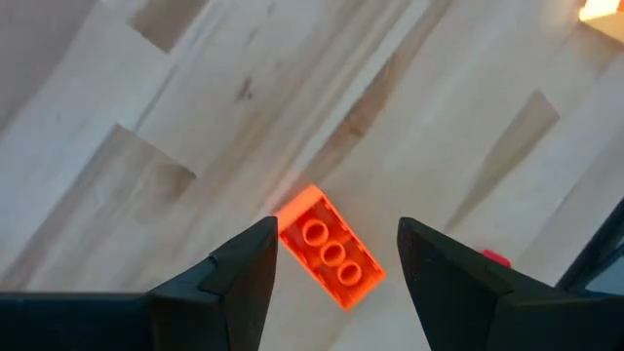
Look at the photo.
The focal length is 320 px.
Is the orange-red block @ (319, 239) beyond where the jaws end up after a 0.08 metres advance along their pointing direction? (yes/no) No
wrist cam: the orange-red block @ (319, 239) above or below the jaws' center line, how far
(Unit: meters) Down: 0.031 metres
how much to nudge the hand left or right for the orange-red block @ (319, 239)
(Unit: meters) Left: 0.007 metres
